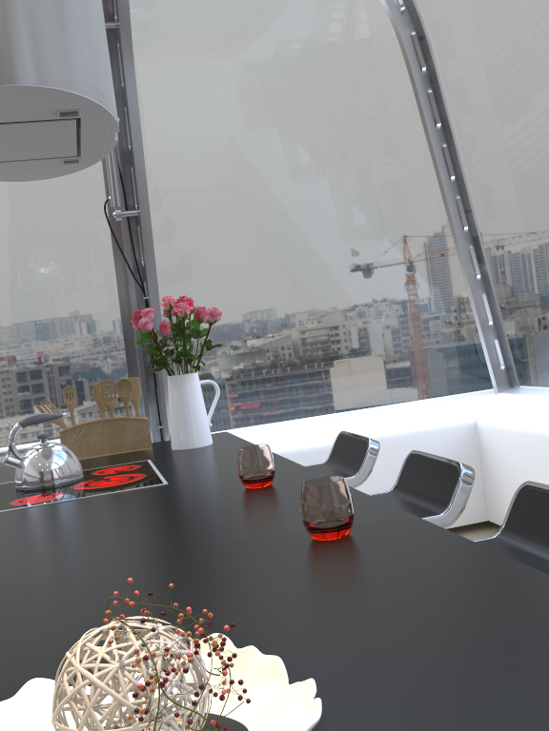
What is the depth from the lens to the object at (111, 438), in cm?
341.9
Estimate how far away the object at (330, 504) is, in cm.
154.2
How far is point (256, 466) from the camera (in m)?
2.133
